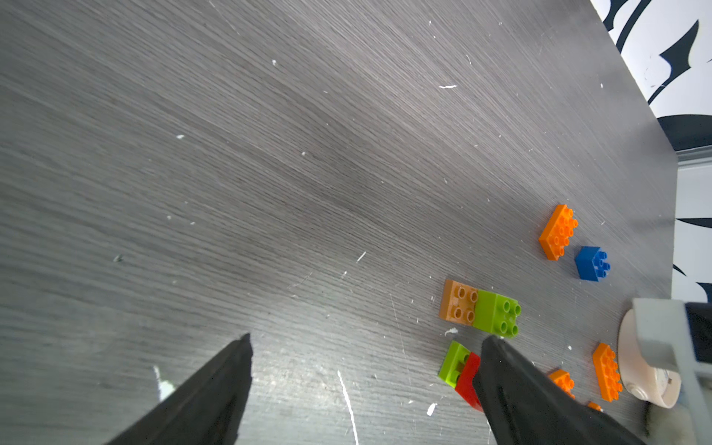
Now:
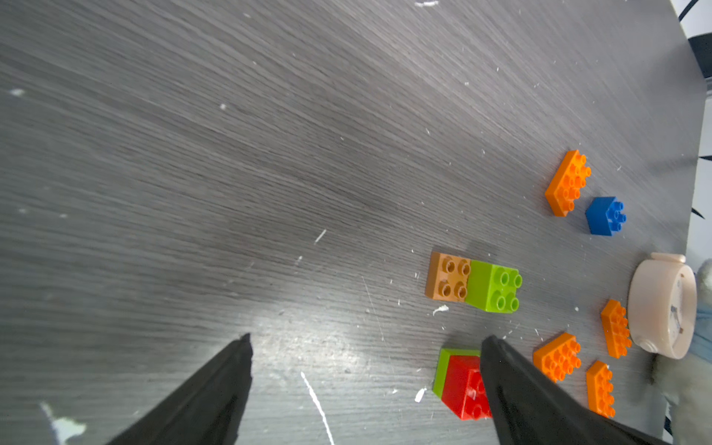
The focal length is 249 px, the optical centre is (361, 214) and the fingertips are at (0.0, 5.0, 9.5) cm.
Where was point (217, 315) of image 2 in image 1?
[281, 312]
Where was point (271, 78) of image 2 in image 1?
[327, 127]
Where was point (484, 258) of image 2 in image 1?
[488, 290]
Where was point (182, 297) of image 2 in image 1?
[259, 294]
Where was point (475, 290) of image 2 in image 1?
[481, 315]
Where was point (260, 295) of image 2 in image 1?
[313, 299]
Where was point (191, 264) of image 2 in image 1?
[268, 268]
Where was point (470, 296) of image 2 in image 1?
[477, 320]
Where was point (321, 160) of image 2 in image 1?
[366, 197]
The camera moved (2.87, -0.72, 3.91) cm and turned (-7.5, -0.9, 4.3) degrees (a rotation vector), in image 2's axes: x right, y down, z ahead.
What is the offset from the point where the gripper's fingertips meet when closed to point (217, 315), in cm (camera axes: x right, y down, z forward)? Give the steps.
Match in image 1: (281, 312)
Lens distortion: small
Without the rotation = (281, 312) rotated by (7.5, 0.9, -4.3) degrees = (295, 281)
Parallax in x = 295 - 217 = 78 px
Pixels from centre = 295 - 361 = -66 px
Depth = (focal length * move right - pixels from centre * move ahead) / parallax = (249 * 2.87 - (-66) * 3.91) / 78 = (714.63 - (-258.06)) / 78 = 972.69 / 78 = 12.5 cm
Right of the camera: about -7.3 cm
Down from the camera: about 4.7 cm
Offset = (right, down, depth) - fingertips = (-7.3, 4.7, 12.5) - (0.0, 5.0, 9.5) = (-7.3, -0.3, 3.0) cm
Would the fingertips close on that exact spot? no
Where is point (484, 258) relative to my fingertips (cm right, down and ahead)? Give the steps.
Match in image 1: (488, 290)
Lens distortion: small, but non-square pixels can throw off triangulation
Depth by eye: about 21.6 cm
Right of the camera: about 10.7 cm
Down from the camera: about 3.6 cm
Offset = (right, down, depth) - fingertips = (10.7, 3.6, 21.6) - (0.0, 5.0, 9.5) = (10.7, -1.4, 12.1) cm
Would the fingertips close on that exact spot? no
